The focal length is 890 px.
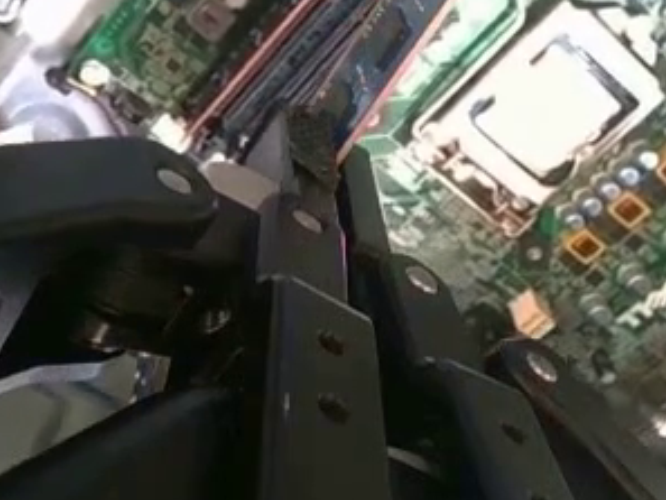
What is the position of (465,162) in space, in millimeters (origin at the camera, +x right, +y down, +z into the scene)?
(41, -28, 279)

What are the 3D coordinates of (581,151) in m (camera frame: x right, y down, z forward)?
(0.076, -0.030, 0.275)

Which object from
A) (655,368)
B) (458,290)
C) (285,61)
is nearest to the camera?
(285,61)

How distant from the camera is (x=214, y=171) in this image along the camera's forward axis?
0.425ft

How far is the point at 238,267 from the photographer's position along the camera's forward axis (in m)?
0.11

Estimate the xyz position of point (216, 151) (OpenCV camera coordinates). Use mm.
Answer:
(-35, -30, 262)

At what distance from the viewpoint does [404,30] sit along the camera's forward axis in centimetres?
15.7

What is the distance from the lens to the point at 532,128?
0.27 m

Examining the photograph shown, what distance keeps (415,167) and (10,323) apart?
20.1cm

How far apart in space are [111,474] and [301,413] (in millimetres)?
18

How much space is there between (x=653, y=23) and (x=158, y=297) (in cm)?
20.2

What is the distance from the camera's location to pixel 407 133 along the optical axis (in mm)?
277

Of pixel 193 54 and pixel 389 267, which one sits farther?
pixel 193 54

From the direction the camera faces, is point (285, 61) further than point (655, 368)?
No

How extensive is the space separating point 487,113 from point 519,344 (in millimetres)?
156

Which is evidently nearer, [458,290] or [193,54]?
[193,54]

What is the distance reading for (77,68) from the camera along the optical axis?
26.2 centimetres

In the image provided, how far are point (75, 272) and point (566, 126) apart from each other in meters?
0.20

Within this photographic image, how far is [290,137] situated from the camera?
0.492 feet

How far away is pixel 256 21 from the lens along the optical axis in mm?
249

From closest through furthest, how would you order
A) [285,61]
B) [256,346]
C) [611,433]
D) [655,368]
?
[256,346] → [611,433] → [285,61] → [655,368]

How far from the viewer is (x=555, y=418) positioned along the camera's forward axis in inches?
4.42

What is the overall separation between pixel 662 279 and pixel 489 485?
0.24 m
